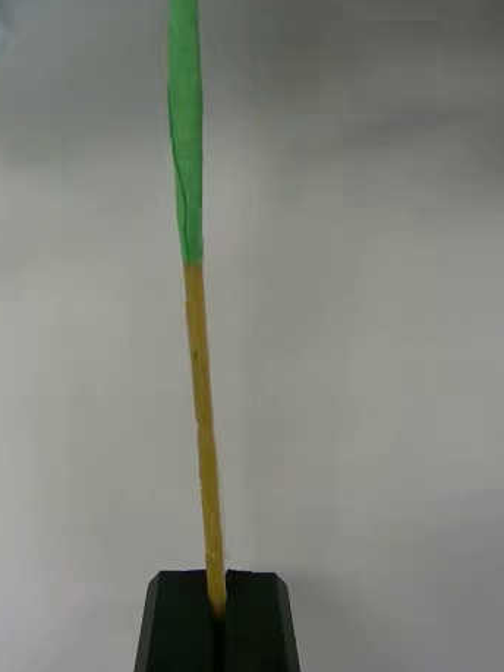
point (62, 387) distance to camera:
12.7 cm
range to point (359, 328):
12.7 cm
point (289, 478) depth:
12.6 cm
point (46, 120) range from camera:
12.8 cm
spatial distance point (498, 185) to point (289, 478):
7.9 cm
